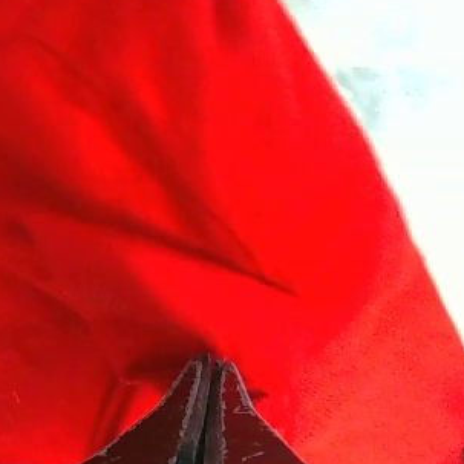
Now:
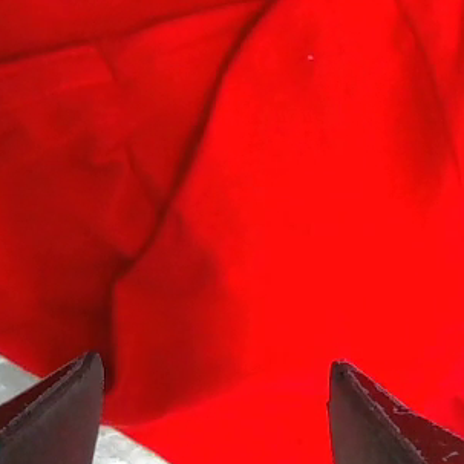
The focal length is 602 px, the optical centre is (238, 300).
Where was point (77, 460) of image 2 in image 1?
on the gripper
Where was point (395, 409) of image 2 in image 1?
on the gripper
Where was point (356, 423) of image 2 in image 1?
on the gripper
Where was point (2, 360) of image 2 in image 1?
out of view
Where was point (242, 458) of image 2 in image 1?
out of view
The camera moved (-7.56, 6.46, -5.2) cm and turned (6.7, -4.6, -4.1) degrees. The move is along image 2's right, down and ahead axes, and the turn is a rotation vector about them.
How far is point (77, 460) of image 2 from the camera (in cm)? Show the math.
Match in image 1: it moves with the camera, so can't triangulate
Depth by eye ≈ 12.9 cm
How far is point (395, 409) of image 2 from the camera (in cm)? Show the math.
Match in image 1: it moves with the camera, so can't triangulate
Depth by eye ≈ 10.9 cm
